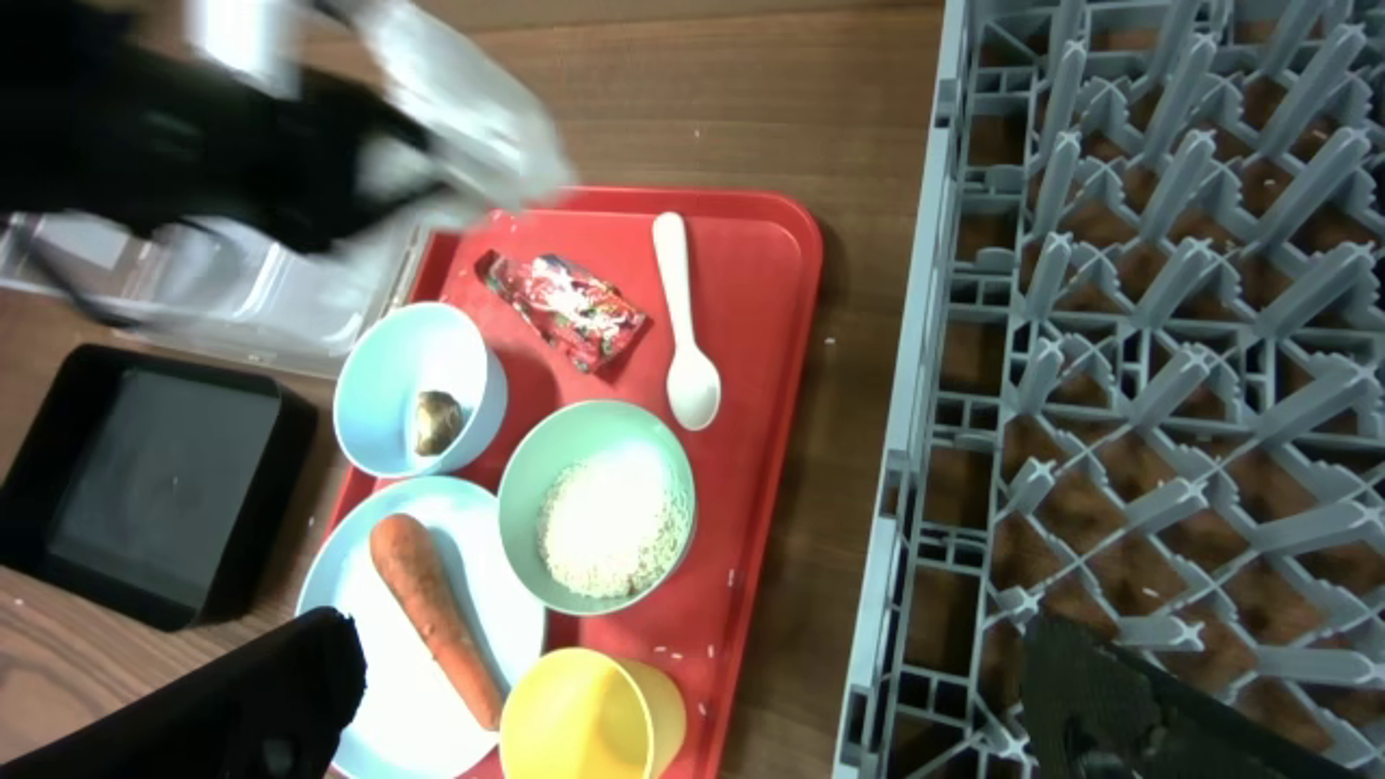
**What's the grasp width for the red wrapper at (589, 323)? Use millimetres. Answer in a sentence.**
That'd be about 54 millimetres.

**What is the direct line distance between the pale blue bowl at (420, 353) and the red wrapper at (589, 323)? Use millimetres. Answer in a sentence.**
I get 118 millimetres.

